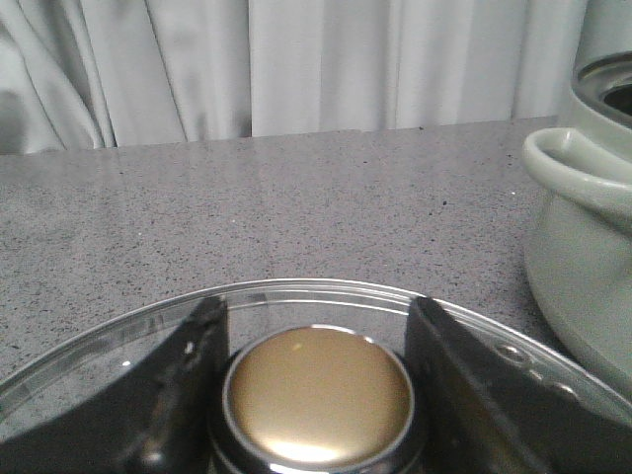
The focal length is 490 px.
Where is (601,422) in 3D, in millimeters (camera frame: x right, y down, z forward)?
(37, 26, 63)

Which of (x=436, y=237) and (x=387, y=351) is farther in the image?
(x=436, y=237)

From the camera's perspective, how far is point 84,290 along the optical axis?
0.328 metres

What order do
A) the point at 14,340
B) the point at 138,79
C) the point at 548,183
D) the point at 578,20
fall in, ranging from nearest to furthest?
the point at 548,183 < the point at 14,340 < the point at 138,79 < the point at 578,20

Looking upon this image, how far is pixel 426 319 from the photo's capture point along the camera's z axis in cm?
9.4

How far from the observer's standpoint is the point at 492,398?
6.8 cm

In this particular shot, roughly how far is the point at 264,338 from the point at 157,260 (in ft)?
0.946

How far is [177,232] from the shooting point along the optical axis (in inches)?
15.48

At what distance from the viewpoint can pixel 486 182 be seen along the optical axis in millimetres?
465

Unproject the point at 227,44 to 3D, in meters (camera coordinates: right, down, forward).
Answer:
(-0.096, -0.187, 0.530)

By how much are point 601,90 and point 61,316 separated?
1.135ft

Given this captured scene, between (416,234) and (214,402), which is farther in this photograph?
(416,234)

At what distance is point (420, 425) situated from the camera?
62 millimetres

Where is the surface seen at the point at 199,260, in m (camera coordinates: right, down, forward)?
(-0.086, 0.032, 0.357)

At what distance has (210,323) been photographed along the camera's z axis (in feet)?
0.314

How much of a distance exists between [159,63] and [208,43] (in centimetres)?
5.8

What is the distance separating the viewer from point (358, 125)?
60.2cm

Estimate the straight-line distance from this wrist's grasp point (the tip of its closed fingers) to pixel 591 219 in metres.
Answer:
0.153

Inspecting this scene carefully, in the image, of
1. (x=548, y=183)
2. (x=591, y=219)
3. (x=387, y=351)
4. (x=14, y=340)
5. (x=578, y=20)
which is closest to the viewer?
(x=387, y=351)

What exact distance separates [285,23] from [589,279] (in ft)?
1.360

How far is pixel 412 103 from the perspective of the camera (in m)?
0.591

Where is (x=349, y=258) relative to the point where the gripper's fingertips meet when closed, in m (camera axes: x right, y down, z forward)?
(0.024, -0.003, 0.240)

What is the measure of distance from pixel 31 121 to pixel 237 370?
561 mm

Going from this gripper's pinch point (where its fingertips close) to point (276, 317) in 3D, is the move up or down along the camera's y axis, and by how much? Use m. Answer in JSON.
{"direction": "down", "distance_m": 0.025}

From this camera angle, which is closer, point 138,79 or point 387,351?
point 387,351

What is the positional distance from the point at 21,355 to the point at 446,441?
0.950 ft

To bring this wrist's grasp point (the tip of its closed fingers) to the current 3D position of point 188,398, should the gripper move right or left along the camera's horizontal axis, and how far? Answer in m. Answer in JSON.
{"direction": "left", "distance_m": 0.020}
